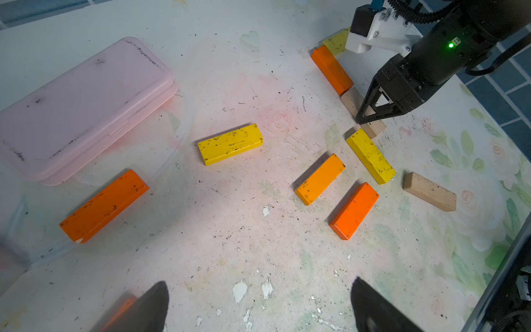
* **the orange block located at x=93, y=216 width, estimated:** 3 centimetres.
* **real length of the yellow block located at x=242, y=140:** 9 centimetres.
* **width across the yellow block located at x=242, y=140:** 3 centimetres.
* **nearer the camera, the orange bar located at x=323, y=58 or the yellow block located at x=242, y=140:** The yellow block.
